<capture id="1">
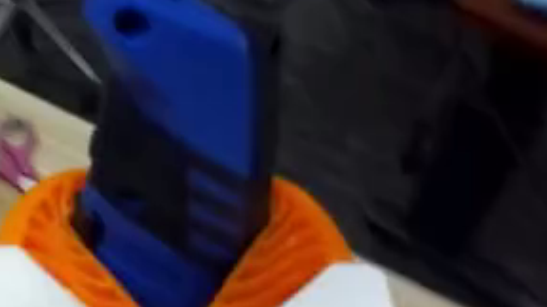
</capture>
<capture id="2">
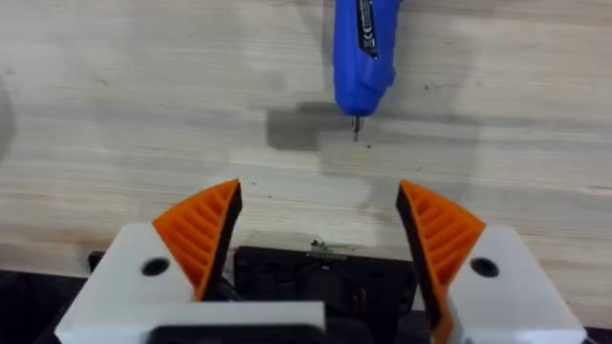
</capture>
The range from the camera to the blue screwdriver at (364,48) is 0.25 meters.
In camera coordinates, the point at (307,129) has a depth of 0.32 meters.
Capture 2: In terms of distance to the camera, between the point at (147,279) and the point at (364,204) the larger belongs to the point at (364,204).
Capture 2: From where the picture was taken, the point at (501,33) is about 0.28 meters away.
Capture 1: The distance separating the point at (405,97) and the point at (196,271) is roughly 2.02 meters.
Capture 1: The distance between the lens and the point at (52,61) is 1.92 meters.
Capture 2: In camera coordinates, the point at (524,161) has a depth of 0.32 meters.
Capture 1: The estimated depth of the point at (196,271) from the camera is 0.16 meters.
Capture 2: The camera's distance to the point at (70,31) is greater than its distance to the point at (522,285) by 0.19 meters.
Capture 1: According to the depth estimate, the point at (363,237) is 1.77 meters from the camera.
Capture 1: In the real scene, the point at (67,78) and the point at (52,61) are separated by 0.09 meters, point to point.
